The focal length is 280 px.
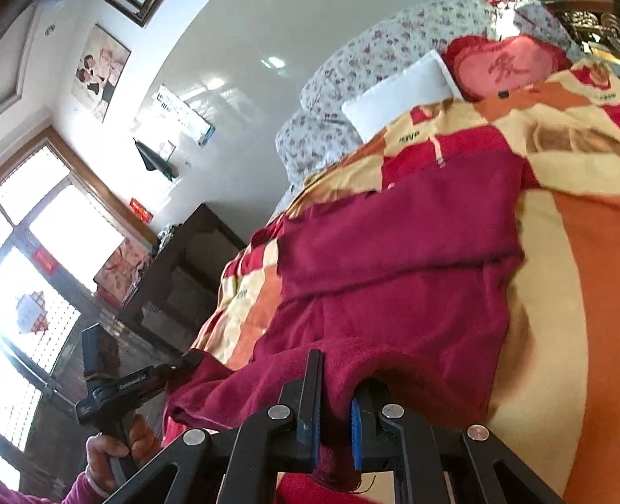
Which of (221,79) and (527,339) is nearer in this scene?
(527,339)

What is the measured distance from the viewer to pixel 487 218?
219 millimetres

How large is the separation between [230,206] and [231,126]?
628mm

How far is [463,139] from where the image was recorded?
1.368 feet

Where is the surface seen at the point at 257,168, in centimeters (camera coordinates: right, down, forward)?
(-33.4, -53.0, 166.7)

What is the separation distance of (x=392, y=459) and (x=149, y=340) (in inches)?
96.38

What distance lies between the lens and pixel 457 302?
0.222 meters

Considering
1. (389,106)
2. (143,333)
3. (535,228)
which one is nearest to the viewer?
(535,228)

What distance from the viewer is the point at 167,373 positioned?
0.264 meters

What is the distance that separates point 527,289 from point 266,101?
1501mm

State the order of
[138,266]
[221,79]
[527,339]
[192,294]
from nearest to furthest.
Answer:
[527,339] → [221,79] → [138,266] → [192,294]

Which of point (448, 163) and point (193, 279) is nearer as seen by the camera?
point (448, 163)

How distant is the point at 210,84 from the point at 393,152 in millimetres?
1331

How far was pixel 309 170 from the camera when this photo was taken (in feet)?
3.807

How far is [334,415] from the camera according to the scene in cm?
8.2

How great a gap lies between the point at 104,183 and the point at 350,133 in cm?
248.0

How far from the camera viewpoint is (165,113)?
149.9cm

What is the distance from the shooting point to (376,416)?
0.231ft

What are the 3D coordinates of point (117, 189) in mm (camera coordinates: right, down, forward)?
(-1831, -653, 2115)

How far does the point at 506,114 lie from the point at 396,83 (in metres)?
0.486

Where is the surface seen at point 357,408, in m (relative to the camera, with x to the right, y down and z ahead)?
(0.015, 0.048, 0.075)

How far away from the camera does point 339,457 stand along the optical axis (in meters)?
0.081
